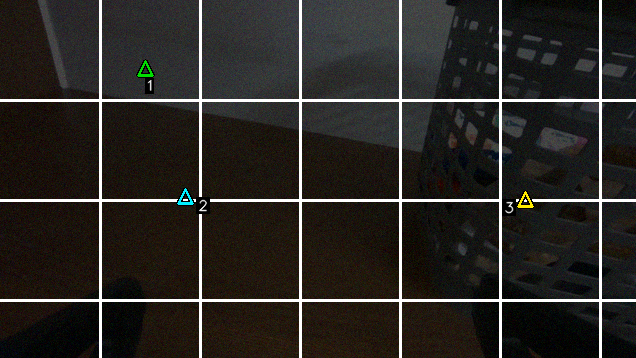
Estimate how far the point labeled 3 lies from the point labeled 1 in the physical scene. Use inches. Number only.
25.1

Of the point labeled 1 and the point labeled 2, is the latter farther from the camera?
no

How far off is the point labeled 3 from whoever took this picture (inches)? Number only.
9.1

